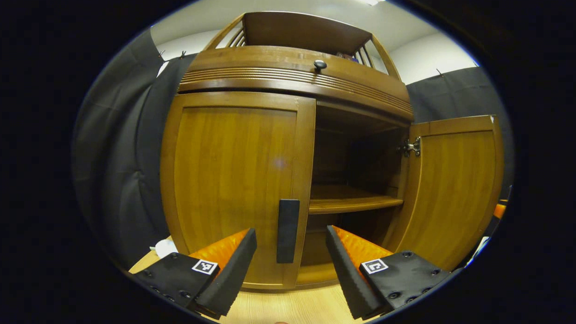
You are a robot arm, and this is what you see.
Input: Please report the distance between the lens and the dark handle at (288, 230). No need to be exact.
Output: Close to 0.21 meters.
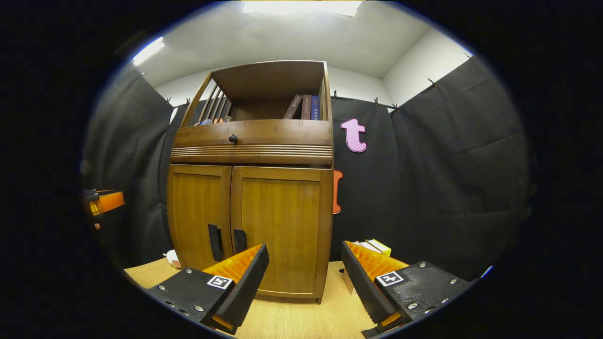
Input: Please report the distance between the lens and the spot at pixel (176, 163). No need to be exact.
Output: Close to 0.38 meters.
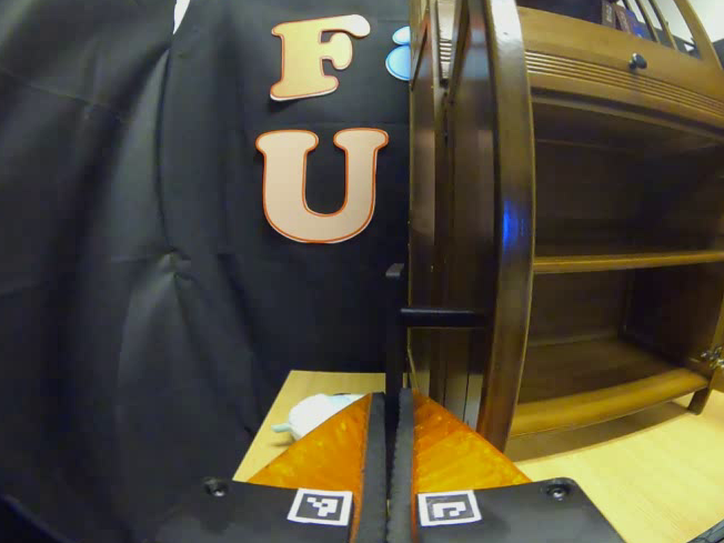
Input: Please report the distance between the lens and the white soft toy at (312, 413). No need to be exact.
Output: Close to 0.52 meters.
